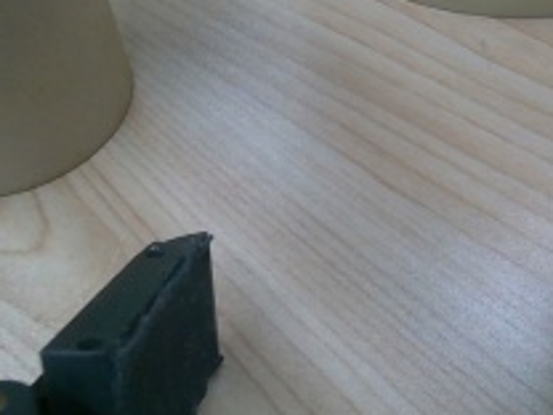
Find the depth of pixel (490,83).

About 5.2in from the camera.

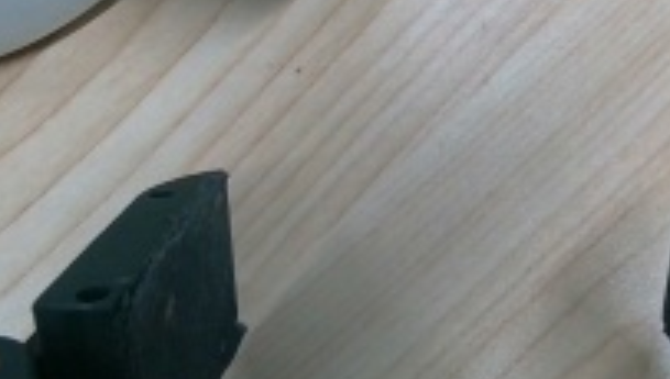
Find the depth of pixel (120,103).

About 5.1in from the camera.

